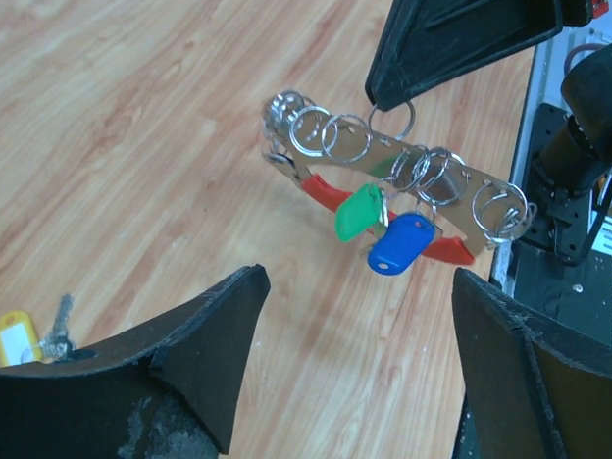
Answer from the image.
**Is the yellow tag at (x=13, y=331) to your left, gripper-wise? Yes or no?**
yes

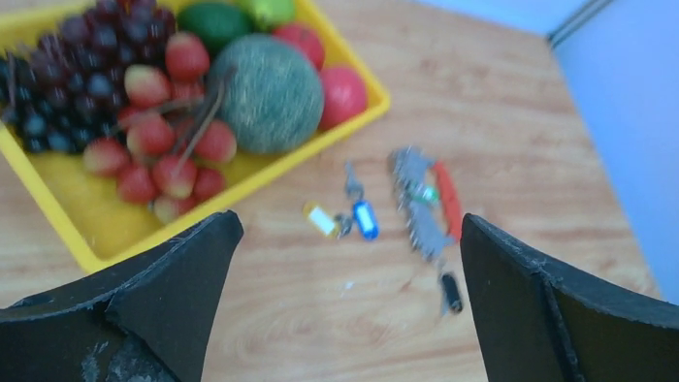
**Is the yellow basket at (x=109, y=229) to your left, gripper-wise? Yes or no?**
yes

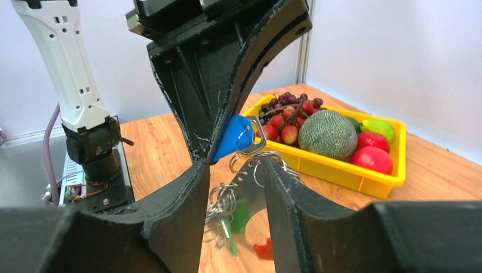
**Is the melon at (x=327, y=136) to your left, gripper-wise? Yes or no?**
no

